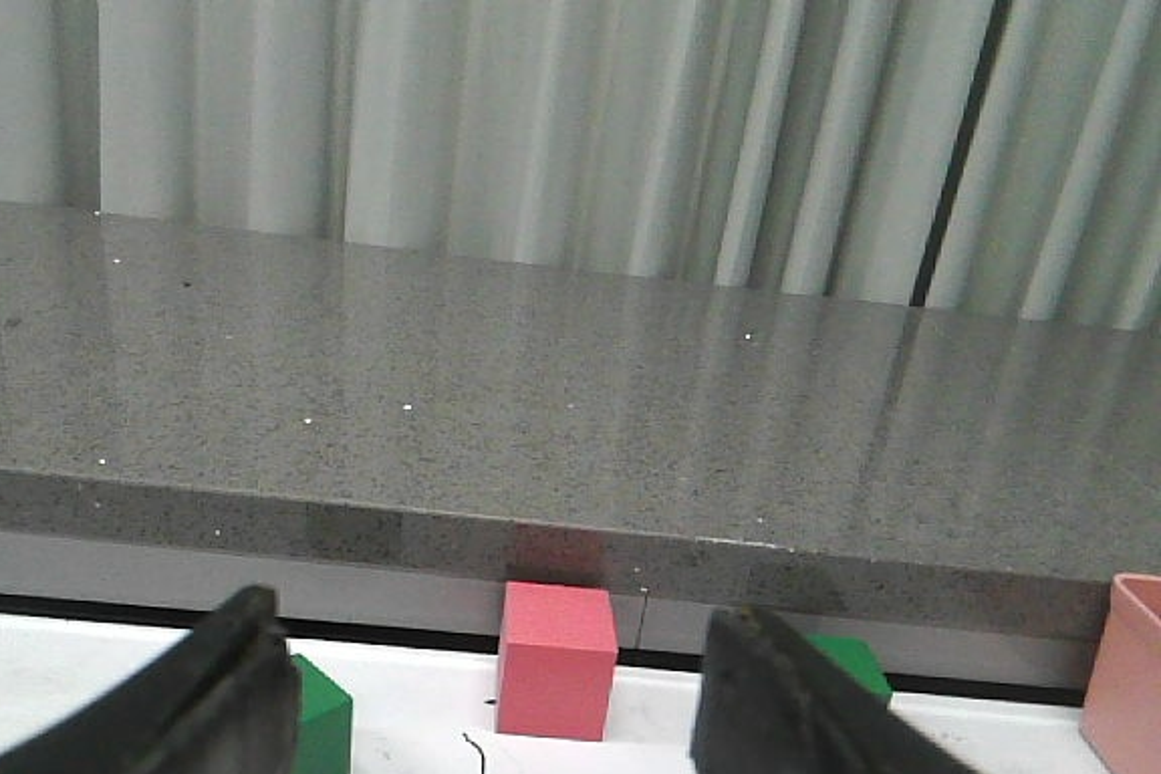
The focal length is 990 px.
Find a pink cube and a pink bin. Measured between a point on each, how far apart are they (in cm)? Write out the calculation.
Pink cube: pixel (559, 646), depth ≈ 51.9 cm
Pink bin: pixel (1123, 700), depth ≈ 55.7 cm
Offset in the image plane ≈ 31.9 cm
Depth offset = 55.7 − 51.9 = 3.8 cm
Distance = √(offset in the image plane² + depth offset²) = √(31.9² + 3.8²) = 32.1 cm
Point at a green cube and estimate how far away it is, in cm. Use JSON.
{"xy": [321, 760], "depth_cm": 47.8}
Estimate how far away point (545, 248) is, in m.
1.16
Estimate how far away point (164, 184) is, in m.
1.12
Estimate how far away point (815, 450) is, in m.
0.72
